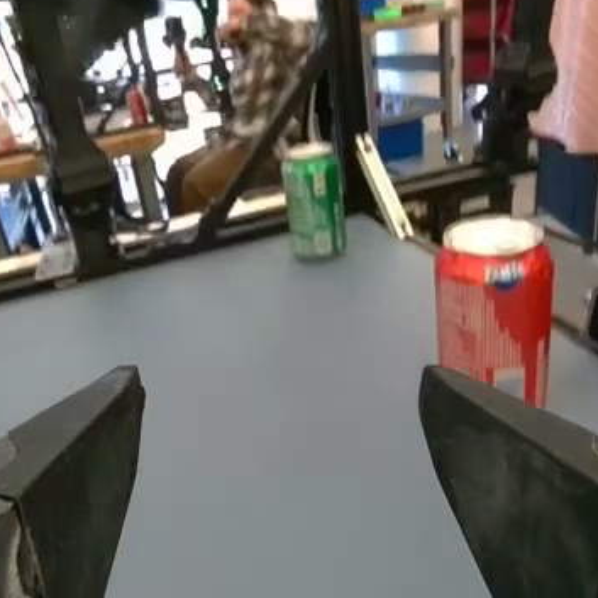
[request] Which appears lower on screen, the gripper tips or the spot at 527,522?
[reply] the spot at 527,522
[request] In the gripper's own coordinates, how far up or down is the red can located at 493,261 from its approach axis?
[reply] down by 30 mm
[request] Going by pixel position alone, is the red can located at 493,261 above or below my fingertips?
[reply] above
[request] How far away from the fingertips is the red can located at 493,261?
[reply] 246 mm
